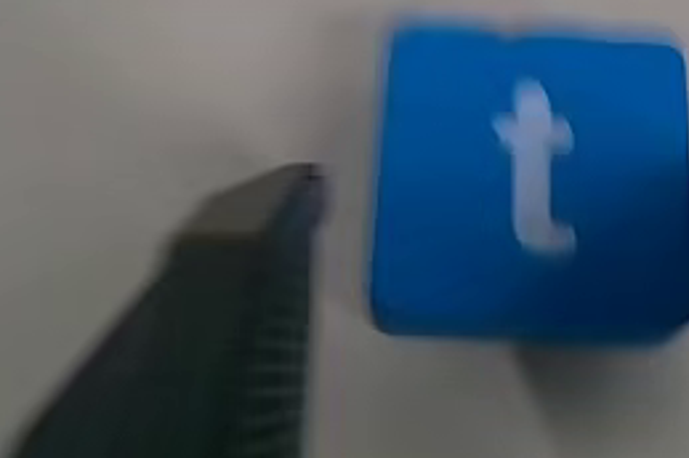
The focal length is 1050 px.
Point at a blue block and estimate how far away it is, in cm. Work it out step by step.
Location: (536, 198)
Edges: (530, 338), (548, 33)
Apparent span = sqrt((548 - 530)^2 + (338 - 33)^2) = 306 px
Actual span ≈ 3.4 cm
Distance from the camera = focal length * actual span / apparent span = 1050 * 3.4 / 306 = 11.7 cm
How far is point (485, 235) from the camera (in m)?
0.109
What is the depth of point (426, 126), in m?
0.114
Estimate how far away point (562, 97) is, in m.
0.115
